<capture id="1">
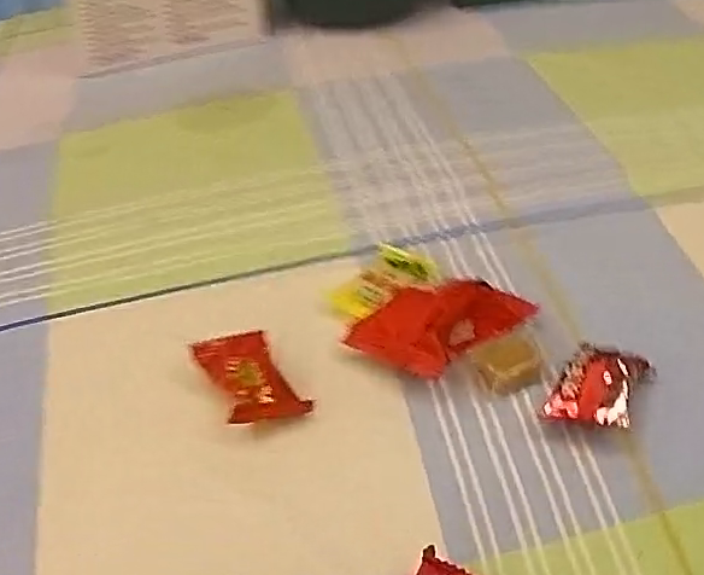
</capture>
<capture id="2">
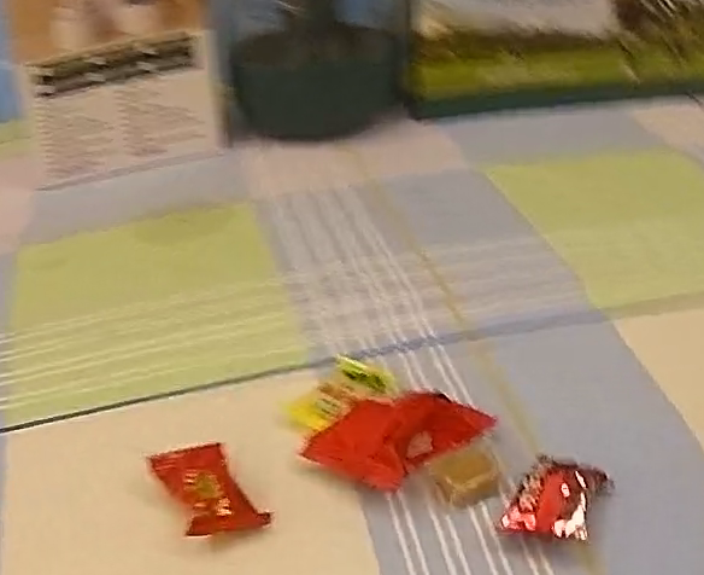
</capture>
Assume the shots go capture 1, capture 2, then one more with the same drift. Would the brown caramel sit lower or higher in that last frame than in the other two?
Lower
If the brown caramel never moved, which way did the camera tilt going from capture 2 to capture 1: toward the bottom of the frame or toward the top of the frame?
Toward the bottom of the frame
